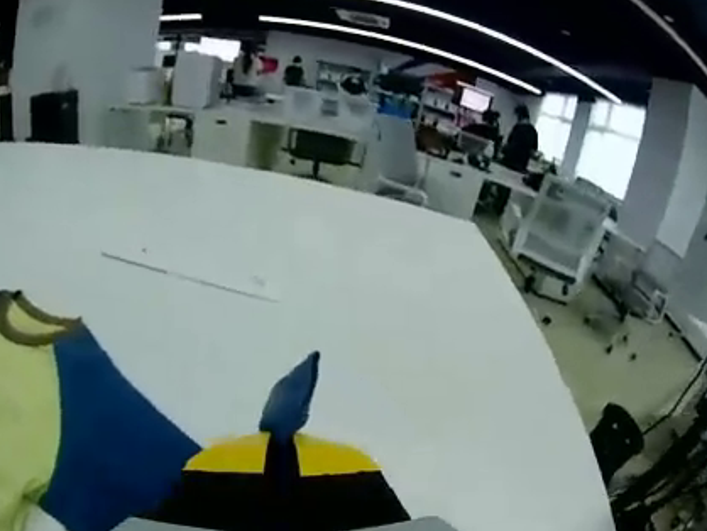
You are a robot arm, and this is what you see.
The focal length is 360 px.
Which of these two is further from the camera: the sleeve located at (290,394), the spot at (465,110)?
The spot at (465,110).
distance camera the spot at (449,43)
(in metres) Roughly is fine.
About 5.2 m.
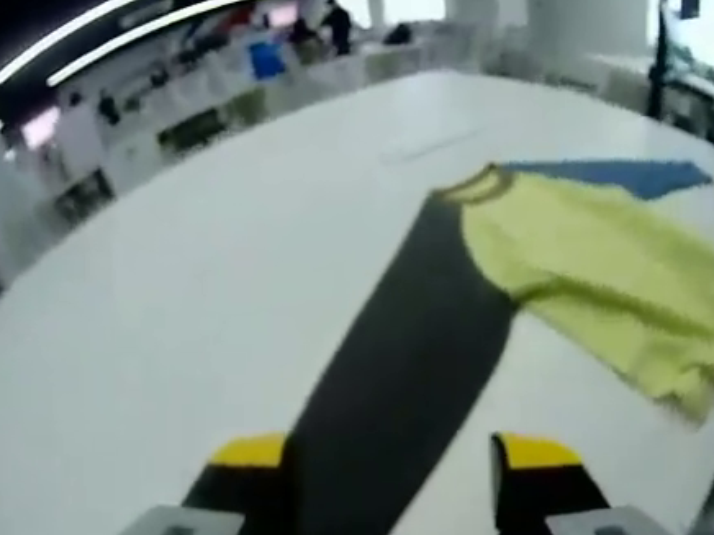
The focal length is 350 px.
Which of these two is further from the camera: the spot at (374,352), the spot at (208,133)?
The spot at (208,133).
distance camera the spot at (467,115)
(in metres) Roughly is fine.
About 0.7 m.
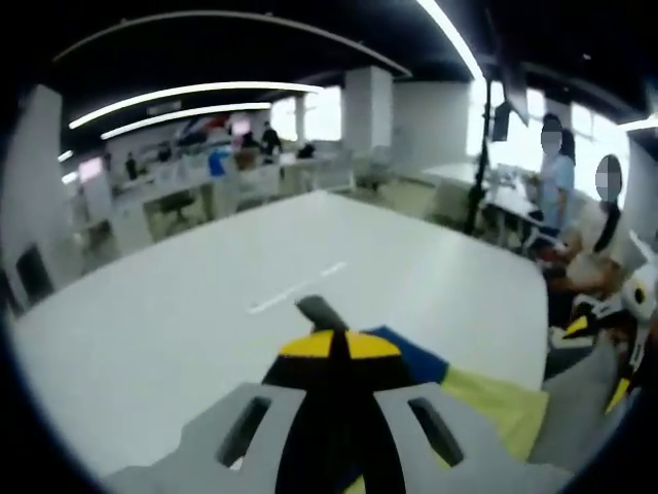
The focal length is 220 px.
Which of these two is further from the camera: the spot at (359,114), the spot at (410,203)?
The spot at (359,114).
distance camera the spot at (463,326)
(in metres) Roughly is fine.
About 0.4 m.
